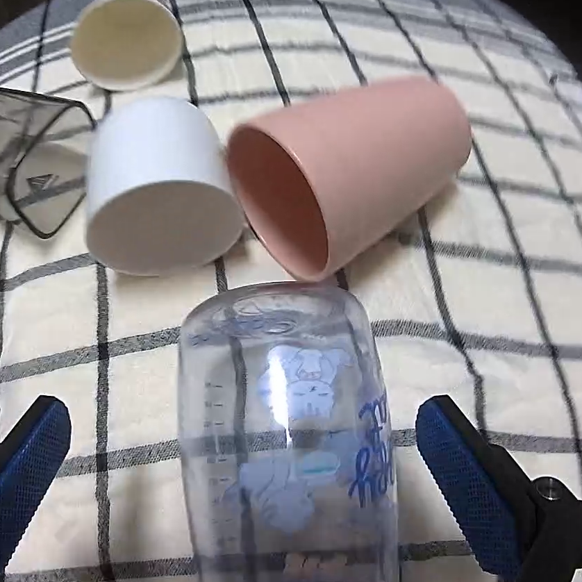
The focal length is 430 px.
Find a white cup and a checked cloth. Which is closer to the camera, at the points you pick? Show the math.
White cup: at (161, 204), depth ≈ 16.2 cm
Checked cloth: at (535, 294), depth ≈ 19.1 cm
Comparison: 16.2 < 19.1
Closer: white cup
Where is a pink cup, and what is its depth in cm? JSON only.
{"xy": [326, 172], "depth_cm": 14.6}
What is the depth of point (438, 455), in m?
0.095
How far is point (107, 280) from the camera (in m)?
0.209
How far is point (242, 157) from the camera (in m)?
0.188
